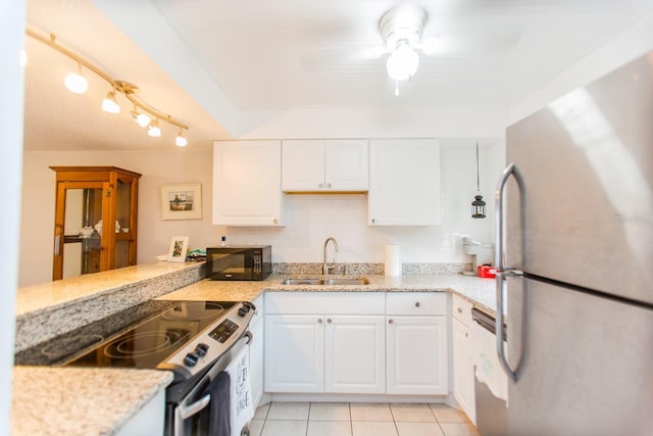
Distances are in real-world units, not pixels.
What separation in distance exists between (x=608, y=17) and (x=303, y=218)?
2.34 meters

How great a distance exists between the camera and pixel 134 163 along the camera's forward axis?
2.82 m

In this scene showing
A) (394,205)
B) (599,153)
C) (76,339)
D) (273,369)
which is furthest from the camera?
(394,205)

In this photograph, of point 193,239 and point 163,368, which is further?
point 193,239

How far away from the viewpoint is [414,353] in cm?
202

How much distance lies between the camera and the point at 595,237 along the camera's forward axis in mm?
643

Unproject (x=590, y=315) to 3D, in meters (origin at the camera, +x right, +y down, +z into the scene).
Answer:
(0.64, 0.23, 0.65)

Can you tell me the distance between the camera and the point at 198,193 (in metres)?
2.81

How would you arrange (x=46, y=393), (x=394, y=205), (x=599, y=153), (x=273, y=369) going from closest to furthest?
(x=599, y=153) < (x=46, y=393) < (x=273, y=369) < (x=394, y=205)

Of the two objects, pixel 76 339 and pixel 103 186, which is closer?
pixel 76 339

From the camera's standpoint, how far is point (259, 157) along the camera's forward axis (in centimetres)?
242

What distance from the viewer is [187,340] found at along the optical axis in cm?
111

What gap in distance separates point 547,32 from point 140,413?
7.93 feet

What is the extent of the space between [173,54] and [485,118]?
241 cm

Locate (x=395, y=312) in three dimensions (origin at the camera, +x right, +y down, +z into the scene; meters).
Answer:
(0.52, 0.72, 2.04)

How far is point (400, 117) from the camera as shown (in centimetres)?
240

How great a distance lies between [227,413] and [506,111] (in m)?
2.93

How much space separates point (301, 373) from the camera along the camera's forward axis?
6.63 ft

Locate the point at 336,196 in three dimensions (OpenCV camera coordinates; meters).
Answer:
(0.10, -0.21, 2.70)

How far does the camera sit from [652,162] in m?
0.55

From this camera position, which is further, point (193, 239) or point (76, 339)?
point (193, 239)

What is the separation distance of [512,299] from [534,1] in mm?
1362

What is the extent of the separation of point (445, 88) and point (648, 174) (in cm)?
177
